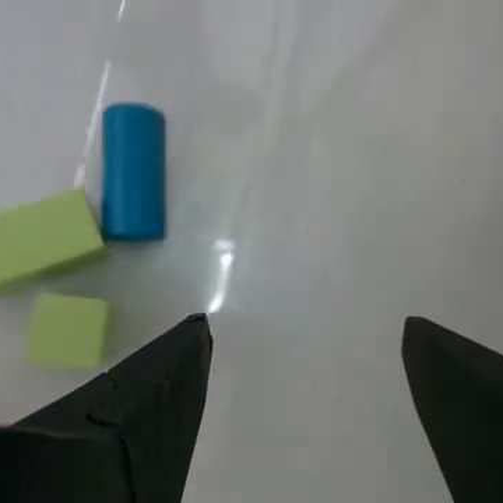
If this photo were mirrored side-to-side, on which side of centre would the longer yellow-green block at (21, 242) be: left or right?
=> Right
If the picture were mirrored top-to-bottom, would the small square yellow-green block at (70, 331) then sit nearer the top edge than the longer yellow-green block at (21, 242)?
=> Yes
